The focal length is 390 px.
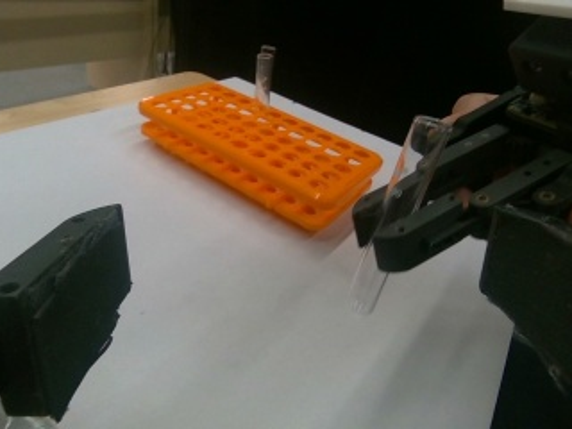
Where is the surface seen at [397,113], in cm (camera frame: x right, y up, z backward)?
(31.8, 28.9, -112.6)

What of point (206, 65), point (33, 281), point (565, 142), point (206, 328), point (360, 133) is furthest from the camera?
point (206, 65)

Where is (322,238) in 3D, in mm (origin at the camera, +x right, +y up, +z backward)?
(33, -22, -357)

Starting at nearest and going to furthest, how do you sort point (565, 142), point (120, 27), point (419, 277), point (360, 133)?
point (565, 142) → point (419, 277) → point (360, 133) → point (120, 27)

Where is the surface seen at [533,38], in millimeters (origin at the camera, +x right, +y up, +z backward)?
(109, 78, -176)

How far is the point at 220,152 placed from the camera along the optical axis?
0.36 m

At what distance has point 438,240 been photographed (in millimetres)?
163

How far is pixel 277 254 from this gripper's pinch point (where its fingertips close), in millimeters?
216

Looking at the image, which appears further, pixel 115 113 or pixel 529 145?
pixel 115 113

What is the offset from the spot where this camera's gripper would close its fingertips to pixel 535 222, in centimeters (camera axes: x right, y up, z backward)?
(4.5, 0.6, 3.6)

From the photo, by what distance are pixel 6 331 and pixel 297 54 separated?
133.2cm

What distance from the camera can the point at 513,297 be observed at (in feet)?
0.27

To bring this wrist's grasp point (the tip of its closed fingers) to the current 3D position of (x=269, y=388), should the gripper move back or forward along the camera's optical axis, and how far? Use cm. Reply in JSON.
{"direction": "forward", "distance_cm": 11.7}

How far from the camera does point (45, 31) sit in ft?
4.59

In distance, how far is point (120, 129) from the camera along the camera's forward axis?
0.45 metres

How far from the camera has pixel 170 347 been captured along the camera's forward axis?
0.24 metres

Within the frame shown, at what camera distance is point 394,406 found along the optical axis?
0.24 m

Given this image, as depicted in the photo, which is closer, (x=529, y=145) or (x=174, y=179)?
(x=529, y=145)

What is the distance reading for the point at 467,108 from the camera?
0.796 feet

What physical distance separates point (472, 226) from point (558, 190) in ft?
0.11

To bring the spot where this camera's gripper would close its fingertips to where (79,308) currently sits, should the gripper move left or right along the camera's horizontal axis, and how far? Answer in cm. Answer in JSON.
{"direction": "left", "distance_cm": 4.3}

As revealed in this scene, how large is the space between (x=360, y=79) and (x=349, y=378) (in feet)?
3.48

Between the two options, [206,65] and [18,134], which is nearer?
[18,134]

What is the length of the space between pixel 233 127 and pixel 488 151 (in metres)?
0.26

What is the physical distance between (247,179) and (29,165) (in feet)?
0.69

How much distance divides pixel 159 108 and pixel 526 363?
392 millimetres

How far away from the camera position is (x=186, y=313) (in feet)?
0.86
